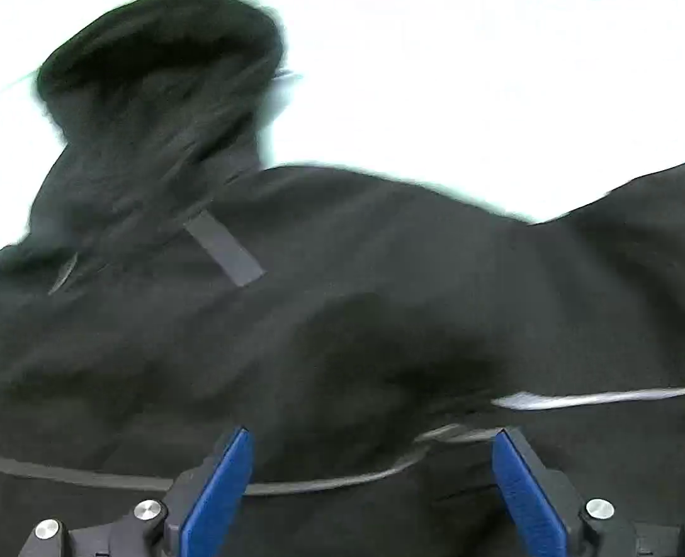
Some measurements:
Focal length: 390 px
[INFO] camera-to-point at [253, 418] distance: 192 millimetres.
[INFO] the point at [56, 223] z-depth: 265 millimetres.
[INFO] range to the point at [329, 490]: 168 millimetres.
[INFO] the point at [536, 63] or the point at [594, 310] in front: The point at [594, 310].
